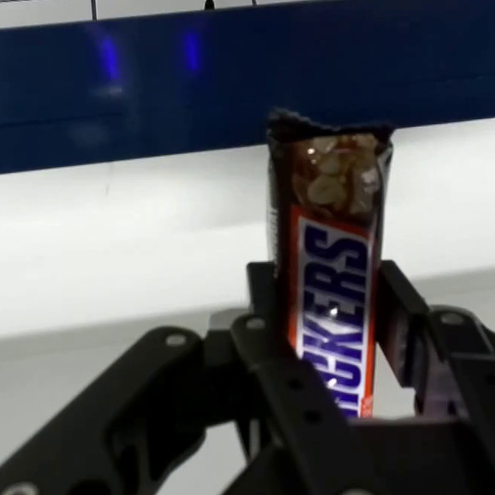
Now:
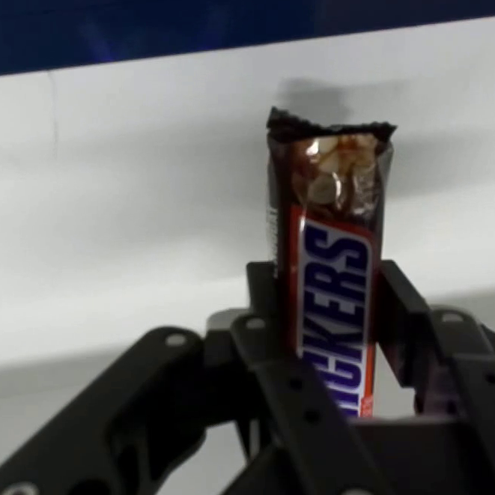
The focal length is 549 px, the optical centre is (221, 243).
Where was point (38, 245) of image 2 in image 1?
[76, 255]
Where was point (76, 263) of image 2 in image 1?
[101, 265]
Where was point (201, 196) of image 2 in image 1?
[197, 225]
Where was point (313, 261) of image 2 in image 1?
moved
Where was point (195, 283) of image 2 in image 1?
[188, 276]
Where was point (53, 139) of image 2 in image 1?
[99, 197]
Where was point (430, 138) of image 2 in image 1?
hidden
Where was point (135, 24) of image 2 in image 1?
[159, 129]
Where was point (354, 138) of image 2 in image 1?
moved
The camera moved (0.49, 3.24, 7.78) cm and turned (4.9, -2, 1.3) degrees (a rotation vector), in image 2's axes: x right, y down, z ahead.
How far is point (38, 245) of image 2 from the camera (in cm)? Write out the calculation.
Match in image 1: (76, 255)
Lens distortion: small
Corrected for the turn = (76, 255) rotated by (-4.9, 2, -1.3) degrees = (96, 305)
Shift in y = 305 - 245 = 60 px
Pixels from centre = 305 - 243 = 62 px
Depth = (focal length * move down - pixels from centre * move ahead) / shift = (549 * 3.24 - 62 * 7.78) / 60 = (1778.76 - 482.36) / 60 = 1296.4 / 60 = 21.6 cm
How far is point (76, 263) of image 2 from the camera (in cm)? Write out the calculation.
Match in image 1: (101, 265)
Lens distortion: small
Corrected for the turn = (101, 265) rotated by (-4.9, 2, -1.3) degrees = (121, 314)
Shift in y = 314 - 263 = 51 px
Pixels from centre = 314 - 243 = 71 px
Depth = (focal length * move down - pixels from centre * move ahead) / shift = (549 * 3.24 - 71 * 7.78) / 51 = (1778.76 - 552.38) / 51 = 1226.38 / 51 = 24.0 cm
